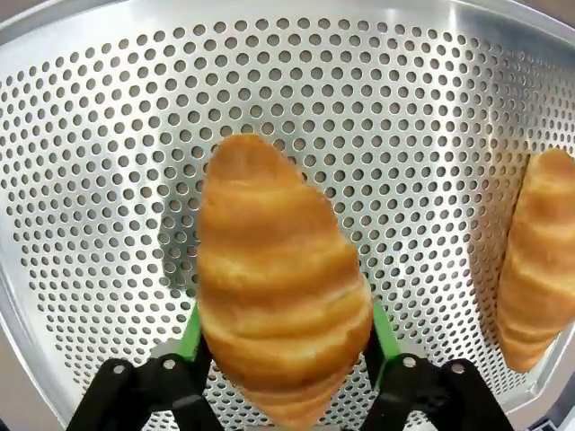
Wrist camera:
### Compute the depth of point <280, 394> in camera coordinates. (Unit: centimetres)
10.1

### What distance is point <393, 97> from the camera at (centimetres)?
12.4

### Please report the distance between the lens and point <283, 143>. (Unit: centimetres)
12.7

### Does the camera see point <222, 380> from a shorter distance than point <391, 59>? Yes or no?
No

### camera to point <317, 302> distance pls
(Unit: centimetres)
9.6

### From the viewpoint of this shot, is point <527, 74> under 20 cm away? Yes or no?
Yes

